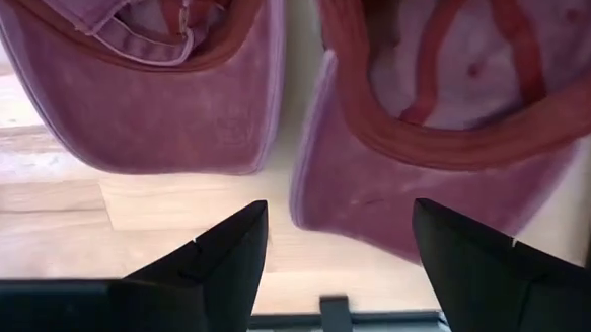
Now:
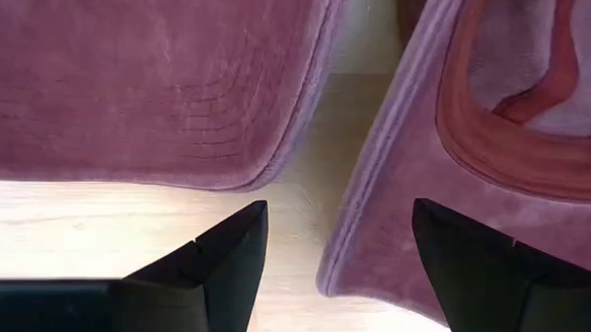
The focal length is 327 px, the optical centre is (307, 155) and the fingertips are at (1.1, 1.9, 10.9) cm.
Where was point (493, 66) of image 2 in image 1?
[388, 94]
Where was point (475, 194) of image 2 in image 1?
[391, 170]
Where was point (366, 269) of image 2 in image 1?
[328, 216]
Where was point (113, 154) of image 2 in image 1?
[186, 158]
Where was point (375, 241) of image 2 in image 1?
[329, 198]
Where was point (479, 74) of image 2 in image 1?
[383, 98]
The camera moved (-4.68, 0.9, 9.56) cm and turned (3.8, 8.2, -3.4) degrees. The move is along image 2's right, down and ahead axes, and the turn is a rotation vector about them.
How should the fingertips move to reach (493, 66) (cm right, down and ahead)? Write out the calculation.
Match in image 1: (388, 94)
Lens distortion: small
Corrected for the turn = (388, 94) rotated by (-3.8, -8.2, 3.4) degrees = (342, 121)
Shift in x = 342 - 493 = -151 px
Pixels from centre = 342 - 307 = 35 px
Depth = (focal length · move right - pixels from centre · move ahead) / shift = (327 · (-4.68) - 35 · 9.56) / (-151) = (-1530.36 - 334.6) / (-151) = -1864.96 / (-151) = 12.4 cm
Right of the camera = (x - centre x) · depth / focal length = (493 - 307) · 12.4 / 327 = 7.1 cm
Down from the camera = (y - centre y) · depth / focal length = (66 - 155) · 12.4 / 327 = -3.4 cm
From the fingertips = (right, down, depth) - fingertips = (7.1, -3.4, 12.4) - (1.1, 1.9, 10.9) = (6.0, -5.3, 1.5) cm
Between the fingers? no
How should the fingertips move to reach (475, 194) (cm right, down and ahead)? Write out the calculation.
Match in image 1: (391, 170)
Lens distortion: small
Corrected for the turn = (391, 170) rotated by (-3.8, -8.2, 3.4) degrees = (341, 195)
Shift in x = 341 - 475 = -134 px
Pixels from centre = 341 - 307 = 34 px
Depth = (focal length · move right - pixels from centre · move ahead) / shift = (327 · (-4.68) - 34 · 9.56) / (-134) = (-1530.36 - 325.04) / (-134) = -1855.4 / (-134) = 13.8 cm
Right of the camera = (x - centre x) · depth / focal length = (475 - 307) · 13.8 / 327 = 7.1 cm
Down from the camera = (y - centre y) · depth / focal length = (194 - 155) · 13.8 / 327 = 1.6 cm
From the fingertips = (right, down, depth) - fingertips = (7.1, 1.6, 13.8) - (1.1, 1.9, 10.9) = (6.0, -0.3, 2.9) cm
Between the fingers? no
